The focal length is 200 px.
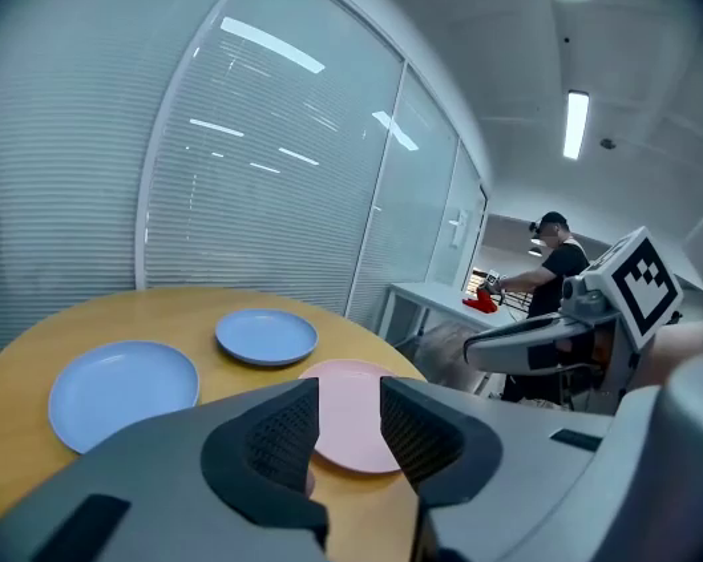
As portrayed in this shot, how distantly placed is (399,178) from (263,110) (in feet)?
3.253

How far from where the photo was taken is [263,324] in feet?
1.732

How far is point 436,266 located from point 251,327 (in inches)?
86.33

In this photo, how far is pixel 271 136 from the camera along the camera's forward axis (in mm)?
721

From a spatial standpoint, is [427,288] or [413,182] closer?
[413,182]

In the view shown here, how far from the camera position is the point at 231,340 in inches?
16.35

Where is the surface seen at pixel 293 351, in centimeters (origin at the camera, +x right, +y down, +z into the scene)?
(-13.9, 16.8, 45.3)

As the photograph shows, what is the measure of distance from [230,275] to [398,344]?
6.221ft

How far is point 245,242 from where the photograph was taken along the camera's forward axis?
80.0 cm

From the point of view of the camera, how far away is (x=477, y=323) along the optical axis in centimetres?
112.1

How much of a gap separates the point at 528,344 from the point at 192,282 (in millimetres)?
965

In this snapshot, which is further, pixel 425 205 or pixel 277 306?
pixel 425 205

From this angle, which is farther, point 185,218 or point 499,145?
point 499,145

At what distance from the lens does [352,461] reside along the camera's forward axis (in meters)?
0.222

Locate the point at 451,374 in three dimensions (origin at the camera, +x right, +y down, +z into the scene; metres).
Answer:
(1.032, 0.965, 1.845)

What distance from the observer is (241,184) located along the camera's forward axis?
71.4cm

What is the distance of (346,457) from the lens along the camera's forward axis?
0.225 m
